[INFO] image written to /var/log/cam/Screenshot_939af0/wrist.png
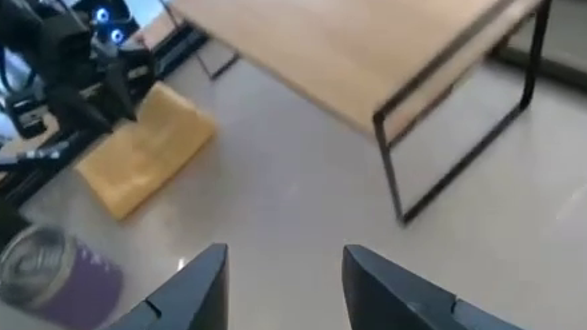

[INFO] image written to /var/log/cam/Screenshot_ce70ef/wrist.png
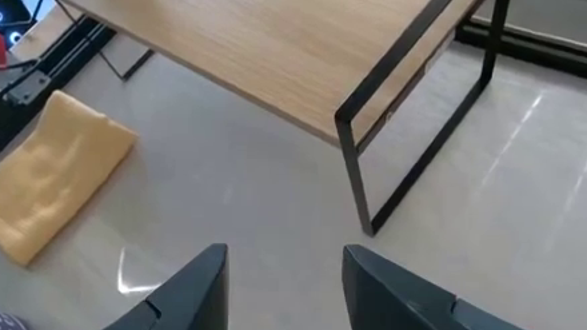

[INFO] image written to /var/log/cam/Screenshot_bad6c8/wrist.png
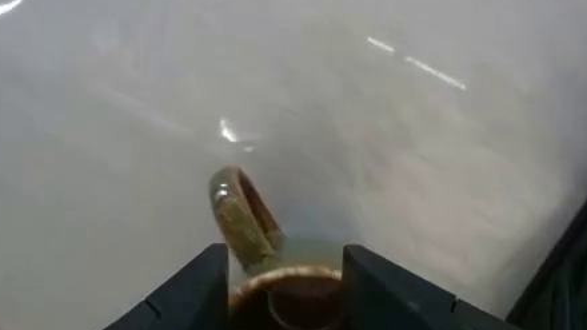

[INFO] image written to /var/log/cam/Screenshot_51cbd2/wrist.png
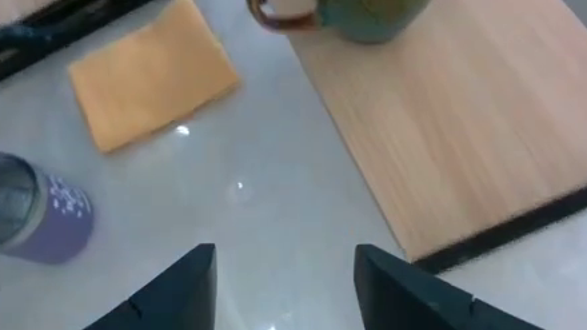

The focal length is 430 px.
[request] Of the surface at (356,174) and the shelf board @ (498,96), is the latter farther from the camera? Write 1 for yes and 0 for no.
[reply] 0
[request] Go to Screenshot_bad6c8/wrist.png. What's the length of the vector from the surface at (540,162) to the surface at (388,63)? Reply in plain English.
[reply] Estimated: 11.0 cm.
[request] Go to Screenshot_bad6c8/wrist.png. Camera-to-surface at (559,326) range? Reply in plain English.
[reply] The surface at (559,326) sits about 26.2 cm away.
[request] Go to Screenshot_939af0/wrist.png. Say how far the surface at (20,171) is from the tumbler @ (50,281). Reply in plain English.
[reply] About 35.5 cm.
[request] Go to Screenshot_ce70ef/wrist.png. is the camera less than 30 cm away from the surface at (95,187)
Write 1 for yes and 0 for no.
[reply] 0
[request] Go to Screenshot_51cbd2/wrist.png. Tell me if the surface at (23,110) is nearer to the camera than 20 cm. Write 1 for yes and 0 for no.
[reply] 0
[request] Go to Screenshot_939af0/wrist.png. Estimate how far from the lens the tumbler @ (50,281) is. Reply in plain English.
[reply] Its depth is about 43.6 cm.
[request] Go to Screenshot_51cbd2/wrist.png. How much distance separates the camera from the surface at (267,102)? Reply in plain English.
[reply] Estimated at 53.1 cm.
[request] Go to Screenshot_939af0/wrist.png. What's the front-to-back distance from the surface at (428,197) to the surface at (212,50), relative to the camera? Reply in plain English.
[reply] Close to 27.8 cm.
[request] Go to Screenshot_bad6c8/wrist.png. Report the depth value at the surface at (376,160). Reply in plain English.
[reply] Looks like 27.7 cm.
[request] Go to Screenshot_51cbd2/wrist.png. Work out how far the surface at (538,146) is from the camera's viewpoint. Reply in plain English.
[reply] 31.7 cm.
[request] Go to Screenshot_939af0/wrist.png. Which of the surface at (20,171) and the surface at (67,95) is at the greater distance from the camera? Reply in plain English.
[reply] The surface at (20,171) is further.
